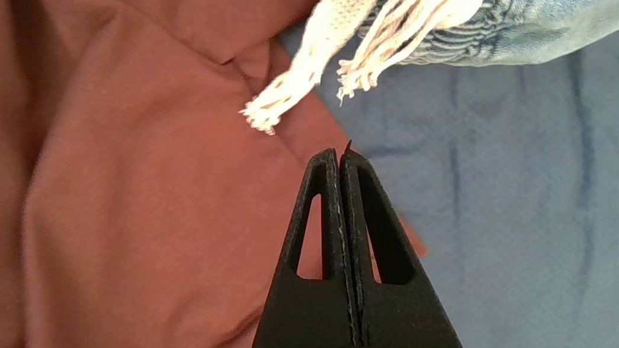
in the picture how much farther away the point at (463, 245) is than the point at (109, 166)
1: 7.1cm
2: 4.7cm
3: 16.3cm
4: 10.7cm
4
